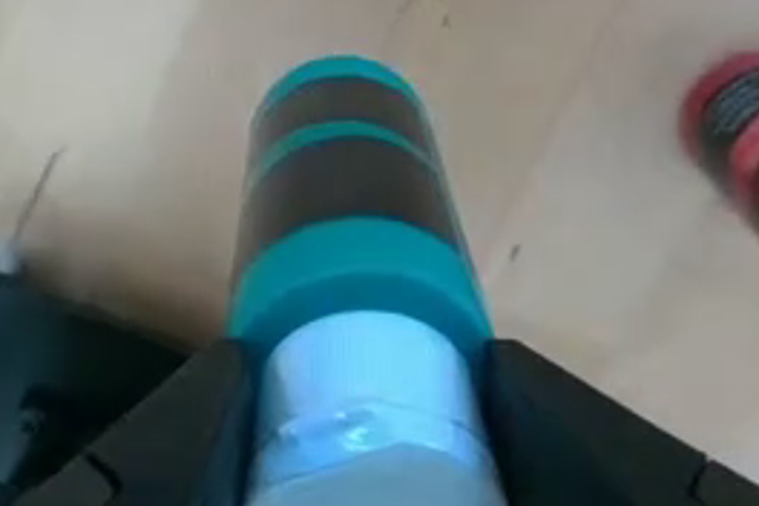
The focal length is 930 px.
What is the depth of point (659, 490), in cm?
6.9
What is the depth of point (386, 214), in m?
0.12
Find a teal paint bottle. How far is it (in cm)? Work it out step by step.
Position in the image: (337, 225)
Edges: (255, 350), (488, 336)
Apparent size = √((488 − 255)² + (350 − 336)²) = 233 px
Actual size ≈ 2.6 cm
Distance from the camera = focal length × actual size / apparent size = 930 × 2.6 / 233 = 10.4 cm
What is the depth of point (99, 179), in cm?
24.9
